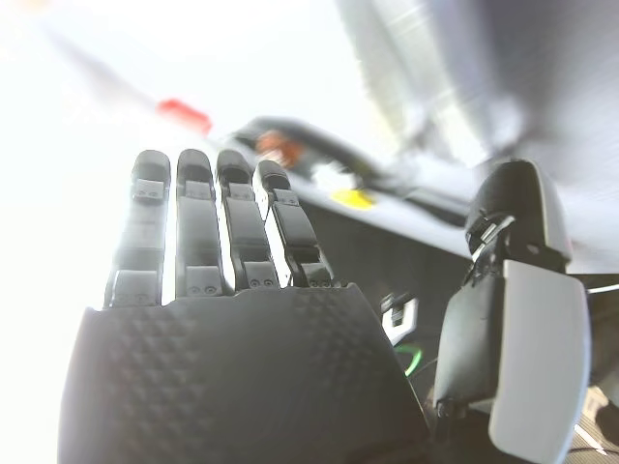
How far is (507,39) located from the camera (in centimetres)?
11.0

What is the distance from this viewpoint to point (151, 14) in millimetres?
190

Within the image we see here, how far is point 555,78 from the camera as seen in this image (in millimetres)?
119

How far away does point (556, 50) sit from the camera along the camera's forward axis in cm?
10.6
